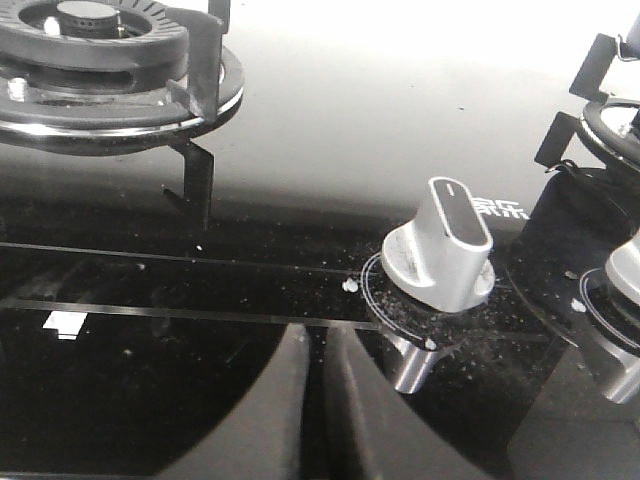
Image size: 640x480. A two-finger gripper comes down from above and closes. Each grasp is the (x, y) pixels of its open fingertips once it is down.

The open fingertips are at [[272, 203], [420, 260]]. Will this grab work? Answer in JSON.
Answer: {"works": false, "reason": "finger_hits_object"}

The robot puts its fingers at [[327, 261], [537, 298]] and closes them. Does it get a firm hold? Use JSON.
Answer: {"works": true}

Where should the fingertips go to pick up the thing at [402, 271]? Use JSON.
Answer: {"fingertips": [[354, 242], [518, 310]]}

